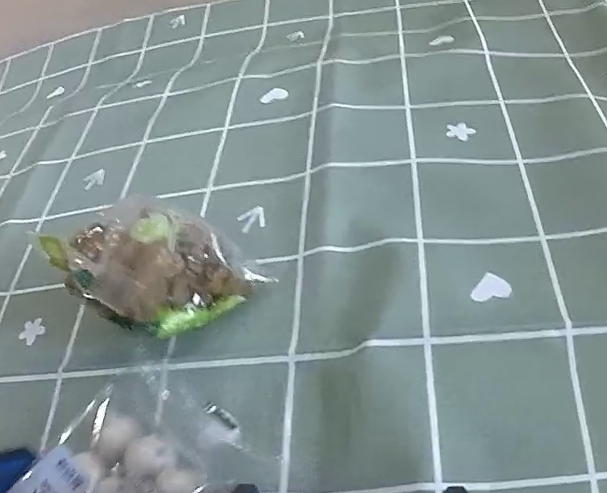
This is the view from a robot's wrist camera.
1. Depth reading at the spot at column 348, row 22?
About 0.383m.
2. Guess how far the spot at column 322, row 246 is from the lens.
About 0.236m.
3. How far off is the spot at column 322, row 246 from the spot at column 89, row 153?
About 0.170m.
